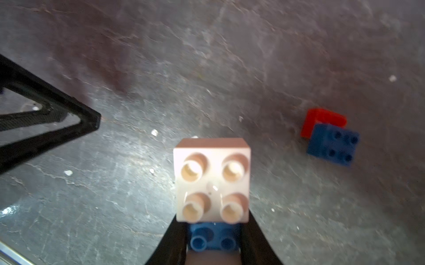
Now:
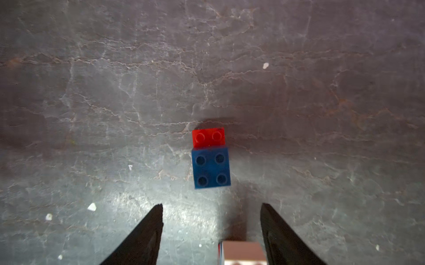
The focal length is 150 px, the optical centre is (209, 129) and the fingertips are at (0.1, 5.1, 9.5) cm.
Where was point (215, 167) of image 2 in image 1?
[347, 146]
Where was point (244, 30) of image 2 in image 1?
[388, 38]
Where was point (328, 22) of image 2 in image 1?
out of view
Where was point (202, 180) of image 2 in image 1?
[332, 152]
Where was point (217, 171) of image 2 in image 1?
[348, 150]
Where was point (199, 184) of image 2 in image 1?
[328, 154]
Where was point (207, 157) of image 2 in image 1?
[343, 134]
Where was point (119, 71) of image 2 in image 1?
[264, 29]
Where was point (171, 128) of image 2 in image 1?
[289, 99]
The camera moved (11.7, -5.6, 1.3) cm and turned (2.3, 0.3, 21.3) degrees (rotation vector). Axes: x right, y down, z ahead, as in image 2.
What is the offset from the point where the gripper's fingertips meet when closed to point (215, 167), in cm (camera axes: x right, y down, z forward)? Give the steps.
Match in image 1: (347, 146)
Lens distortion: small
Without the rotation = (347, 146) rotated by (-2.3, -0.3, -21.3) degrees = (343, 101)
Disparity in x = 343 − 215 = 128 px
Pixels from centre = 343 − 209 = 134 px
Depth = (focal length × move right − pixels from centre × move ahead) ÷ disparity = (150 × 11.7 − 134 × 1.3) ÷ 128 = (1755 − 174.2) ÷ 128 = 1580.8 ÷ 128 = 12.3 cm
Right of the camera ≈ 0.5 cm
Down from the camera ≈ 2.9 cm
Offset = (right, down, depth) − fingertips = (0.5, 2.9, 12.3) − (0.1, 5.1, 9.5) = (0.4, -2.2, 2.8) cm
Would the fingertips close on that exact spot? no
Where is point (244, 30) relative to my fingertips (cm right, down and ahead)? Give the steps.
Match in image 1: (388, 38)
Lens distortion: small
Without the rotation = (388, 38) rotated by (-2.3, -0.3, -21.3) degrees = (338, -10)
Disparity in x = 338 − 244 = 94 px
Pixels from centre = 338 − 209 = 129 px
Depth = (focal length × move right − pixels from centre × move ahead) ÷ disparity = (150 × 11.7 − 129 × 1.3) ÷ 94 = (1755 − 167.7) ÷ 94 = 1587.3 ÷ 94 = 16.9 cm
Right of the camera ≈ 4.0 cm
Down from the camera ≈ -10.5 cm
Offset = (right, down, depth) − fingertips = (4.0, -10.5, 16.9) − (0.1, 5.1, 9.5) = (3.9, -15.6, 7.4) cm
Would the fingertips close on that exact spot? no
